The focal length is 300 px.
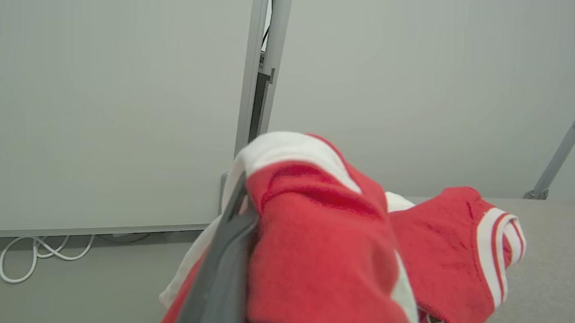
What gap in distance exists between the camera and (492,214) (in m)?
0.265

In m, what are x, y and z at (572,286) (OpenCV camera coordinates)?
(0.338, 0.148, 0.350)

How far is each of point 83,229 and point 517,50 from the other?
1214 millimetres

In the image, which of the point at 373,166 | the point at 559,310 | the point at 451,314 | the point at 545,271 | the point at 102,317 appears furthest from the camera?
the point at 373,166

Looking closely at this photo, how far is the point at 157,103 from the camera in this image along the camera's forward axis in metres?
0.593

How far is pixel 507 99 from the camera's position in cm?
88.3

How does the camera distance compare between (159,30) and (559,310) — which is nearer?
(559,310)

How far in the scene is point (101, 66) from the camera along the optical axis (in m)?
0.527

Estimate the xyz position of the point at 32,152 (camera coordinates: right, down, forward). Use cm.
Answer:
(-52.5, -1.9, 55.4)

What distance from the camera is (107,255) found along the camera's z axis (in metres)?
0.707

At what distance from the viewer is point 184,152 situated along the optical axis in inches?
25.95

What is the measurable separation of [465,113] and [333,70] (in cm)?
44.6

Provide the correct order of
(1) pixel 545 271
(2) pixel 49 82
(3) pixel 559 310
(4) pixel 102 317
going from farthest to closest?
(4) pixel 102 317 > (2) pixel 49 82 > (1) pixel 545 271 > (3) pixel 559 310

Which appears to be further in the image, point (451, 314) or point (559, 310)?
point (559, 310)

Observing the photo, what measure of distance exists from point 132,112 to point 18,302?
1.521 feet

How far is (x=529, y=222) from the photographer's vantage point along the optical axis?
1.587 feet

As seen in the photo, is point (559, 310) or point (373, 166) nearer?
point (559, 310)

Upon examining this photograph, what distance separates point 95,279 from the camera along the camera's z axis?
64.0 centimetres

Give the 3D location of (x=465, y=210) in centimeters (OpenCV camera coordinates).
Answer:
(15.9, 4.4, 27.1)

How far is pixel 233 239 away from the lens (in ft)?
0.223

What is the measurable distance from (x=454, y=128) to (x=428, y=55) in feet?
0.840

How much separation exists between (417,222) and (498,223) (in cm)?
6.6

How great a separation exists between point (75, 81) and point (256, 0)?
38.1cm
